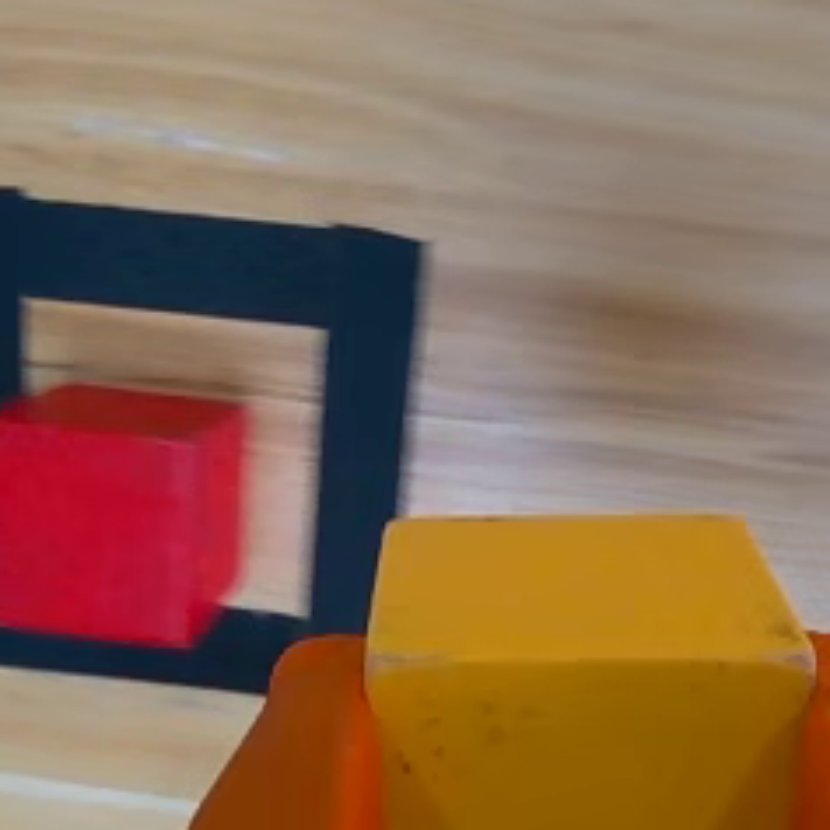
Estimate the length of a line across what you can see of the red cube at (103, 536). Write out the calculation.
Real size ≈ 5.0 cm
Endpoints: (100, 640), (109, 391)
Size in the image = √((109 - 100)² + (640 - 391)²) = 249 px
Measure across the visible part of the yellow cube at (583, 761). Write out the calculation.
Real size ≈ 3.9 cm
Endpoints: (386, 761), (793, 761)
Size in the image = 793 - 386 = 407 px
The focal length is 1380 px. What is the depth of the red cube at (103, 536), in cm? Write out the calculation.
Depth = focal length · real size / size in the image = 1380 · 5.0 / 249 = 27.7 cm
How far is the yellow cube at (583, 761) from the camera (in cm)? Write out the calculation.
Depth = focal length · real size / size in the image = 1380 · 3.9 / 407 = 13.2 cm
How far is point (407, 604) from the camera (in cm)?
13.5
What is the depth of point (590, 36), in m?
0.256
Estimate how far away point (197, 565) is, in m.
0.262
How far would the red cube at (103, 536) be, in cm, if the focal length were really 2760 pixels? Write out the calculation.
Depth = focal length · real size / size in the image = 2760 · 5.0 / 249 = 55.4 cm
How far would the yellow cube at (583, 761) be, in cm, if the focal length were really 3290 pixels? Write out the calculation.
Depth = focal length · real size / size in the image = 3290 · 3.9 / 407 = 31.5 cm
